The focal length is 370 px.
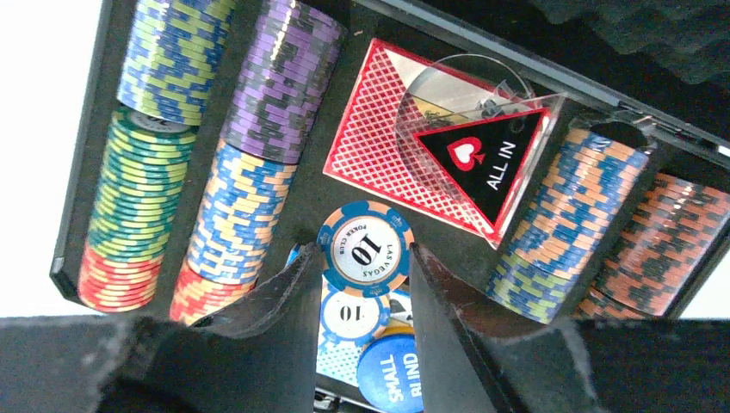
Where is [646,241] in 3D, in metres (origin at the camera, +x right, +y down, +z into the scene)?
(0.137, 0.016, 0.180)

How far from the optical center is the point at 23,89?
17.7cm

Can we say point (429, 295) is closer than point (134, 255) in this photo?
Yes

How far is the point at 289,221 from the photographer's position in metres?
0.192

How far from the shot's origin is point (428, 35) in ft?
0.538

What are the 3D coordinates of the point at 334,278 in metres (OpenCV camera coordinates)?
(-0.013, 0.026, 0.140)

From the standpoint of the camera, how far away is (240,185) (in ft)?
0.554

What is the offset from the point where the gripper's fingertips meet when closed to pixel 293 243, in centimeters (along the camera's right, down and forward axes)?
(-3.8, 0.1, 4.5)

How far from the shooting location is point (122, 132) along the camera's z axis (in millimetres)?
167

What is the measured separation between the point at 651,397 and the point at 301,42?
0.159m

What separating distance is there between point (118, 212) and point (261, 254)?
7.0 centimetres

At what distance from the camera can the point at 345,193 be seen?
0.613ft

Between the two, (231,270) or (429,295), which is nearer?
(429,295)

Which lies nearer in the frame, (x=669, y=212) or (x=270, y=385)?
(x=270, y=385)

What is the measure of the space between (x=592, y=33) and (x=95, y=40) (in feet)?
0.737

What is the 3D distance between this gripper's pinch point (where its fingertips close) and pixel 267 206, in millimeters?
58

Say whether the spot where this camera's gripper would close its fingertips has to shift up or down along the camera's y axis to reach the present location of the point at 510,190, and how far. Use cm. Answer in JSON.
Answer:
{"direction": "up", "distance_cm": 2.5}

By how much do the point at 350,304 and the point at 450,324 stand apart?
121 millimetres

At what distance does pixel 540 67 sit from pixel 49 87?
23.1cm

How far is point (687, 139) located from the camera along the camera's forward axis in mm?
176

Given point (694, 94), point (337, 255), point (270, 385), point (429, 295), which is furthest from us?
point (694, 94)

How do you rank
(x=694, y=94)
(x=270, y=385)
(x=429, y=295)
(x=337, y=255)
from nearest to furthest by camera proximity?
(x=270, y=385) → (x=429, y=295) → (x=337, y=255) → (x=694, y=94)

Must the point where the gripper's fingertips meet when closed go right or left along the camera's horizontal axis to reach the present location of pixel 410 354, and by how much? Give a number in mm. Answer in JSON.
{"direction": "right", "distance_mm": 22}

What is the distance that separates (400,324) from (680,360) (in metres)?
0.171

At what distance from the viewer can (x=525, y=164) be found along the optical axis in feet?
0.513

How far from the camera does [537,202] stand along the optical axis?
182 mm

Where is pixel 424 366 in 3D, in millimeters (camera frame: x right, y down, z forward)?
(16, 45, 104)
